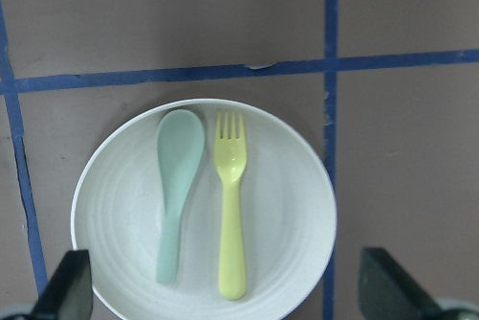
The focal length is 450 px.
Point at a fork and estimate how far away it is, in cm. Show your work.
Location: (229, 137)
Edges: (229, 112), (229, 299)
Apparent size = 299 - 112 = 187 px
Actual size ≈ 15.4 cm
Depth = focal length · actual size / apparent size = 450 · 15.4 / 187 = 37.1 cm
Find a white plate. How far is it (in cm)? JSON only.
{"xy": [287, 193], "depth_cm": 36.2}
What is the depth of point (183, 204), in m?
0.346
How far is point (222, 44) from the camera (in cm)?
32.7
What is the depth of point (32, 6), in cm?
31.2
